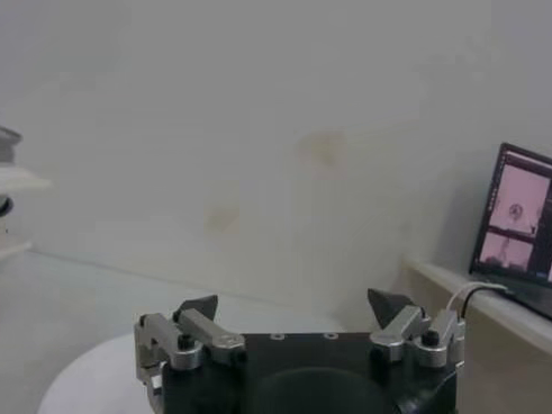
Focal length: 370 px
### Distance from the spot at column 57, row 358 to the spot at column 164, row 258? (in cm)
Around 30.2 cm.

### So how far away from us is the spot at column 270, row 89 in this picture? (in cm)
Around 68.1 cm.

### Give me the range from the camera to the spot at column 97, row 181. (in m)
The camera is 0.656 m from the spot at column 97, row 181.

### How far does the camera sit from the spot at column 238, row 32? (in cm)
66.2 cm.

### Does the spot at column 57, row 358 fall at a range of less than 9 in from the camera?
No

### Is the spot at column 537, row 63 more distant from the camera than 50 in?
No

